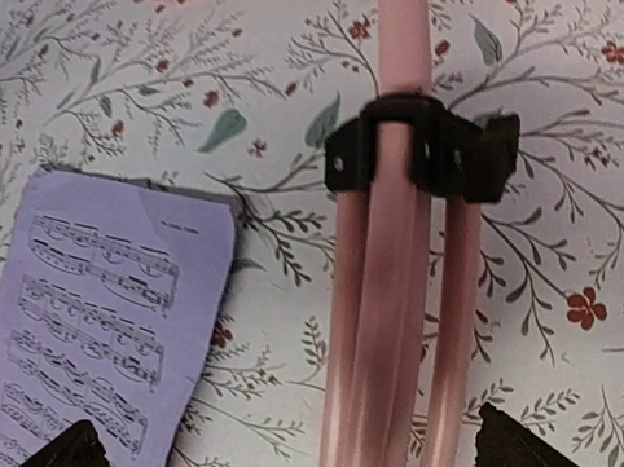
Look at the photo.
Prompt: How distant is point (506, 123) from point (170, 435)? [centimeters]
Response: Approximately 21.6cm

Prompt: Which of the two, point (506, 123) or point (291, 47), is further from the camera?
Response: Point (291, 47)

Prompt: In this picture, how far from the camera is point (400, 346)? [centimeters]
Response: Approximately 12.4cm

Prompt: What distance is point (170, 435) from the camera at? [centimeters]
Response: Approximately 21.3cm

Prompt: Estimate the distance between the camera and point (121, 312). [centimeters]
Response: Approximately 25.0cm

